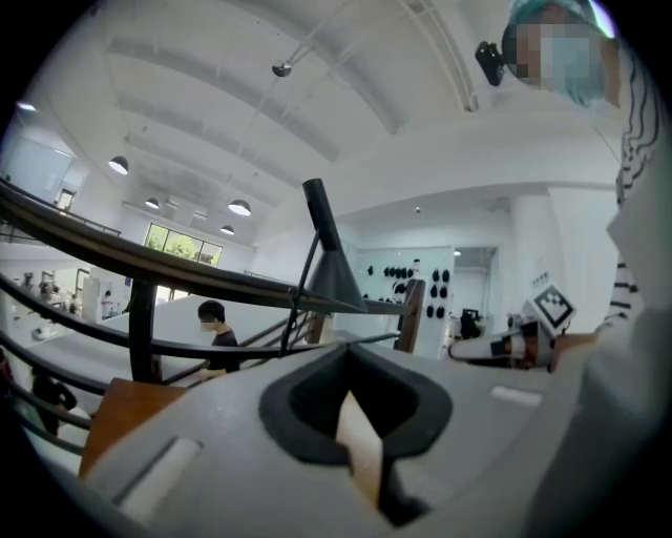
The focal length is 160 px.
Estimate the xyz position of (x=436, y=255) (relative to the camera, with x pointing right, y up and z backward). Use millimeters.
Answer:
(2052, 215, -3215)

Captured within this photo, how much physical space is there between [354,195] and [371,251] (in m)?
2.341

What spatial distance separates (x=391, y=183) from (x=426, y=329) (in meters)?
2.873

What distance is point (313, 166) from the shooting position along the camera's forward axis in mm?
3458

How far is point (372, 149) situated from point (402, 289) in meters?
2.966

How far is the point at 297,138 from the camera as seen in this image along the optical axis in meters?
2.640

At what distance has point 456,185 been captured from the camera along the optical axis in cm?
126.0

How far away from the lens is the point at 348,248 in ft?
14.543

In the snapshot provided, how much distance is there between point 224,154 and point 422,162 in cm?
444.8

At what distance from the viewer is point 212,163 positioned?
3172mm

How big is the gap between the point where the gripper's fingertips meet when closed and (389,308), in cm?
94.4

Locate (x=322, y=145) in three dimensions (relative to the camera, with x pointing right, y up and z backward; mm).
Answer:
(-427, 2512, -2842)

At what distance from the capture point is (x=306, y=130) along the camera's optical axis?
2.517 meters

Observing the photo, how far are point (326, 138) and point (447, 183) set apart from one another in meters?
2.570

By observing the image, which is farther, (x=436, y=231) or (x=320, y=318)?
(x=436, y=231)

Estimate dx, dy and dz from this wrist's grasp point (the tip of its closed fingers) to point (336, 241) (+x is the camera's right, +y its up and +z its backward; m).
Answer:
(-0.022, 0.104, -0.215)

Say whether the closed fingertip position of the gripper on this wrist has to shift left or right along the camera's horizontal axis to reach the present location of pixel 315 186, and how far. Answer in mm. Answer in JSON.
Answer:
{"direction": "left", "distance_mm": 62}

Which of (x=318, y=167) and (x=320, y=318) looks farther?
(x=318, y=167)

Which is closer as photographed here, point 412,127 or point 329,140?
point 412,127

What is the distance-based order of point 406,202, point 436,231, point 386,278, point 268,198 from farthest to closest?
point 268,198, point 386,278, point 436,231, point 406,202

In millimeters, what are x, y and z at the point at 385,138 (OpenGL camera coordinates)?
(703, 2111, -2166)

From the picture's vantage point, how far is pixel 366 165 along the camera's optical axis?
2.303 m

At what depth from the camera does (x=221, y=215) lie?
573.6 centimetres

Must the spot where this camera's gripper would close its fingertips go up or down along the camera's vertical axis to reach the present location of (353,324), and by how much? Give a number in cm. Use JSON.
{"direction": "down", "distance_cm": 141.9}

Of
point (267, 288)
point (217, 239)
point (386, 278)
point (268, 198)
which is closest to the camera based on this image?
point (267, 288)

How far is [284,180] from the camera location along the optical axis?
151.99 inches

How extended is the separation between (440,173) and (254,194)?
205.17 inches
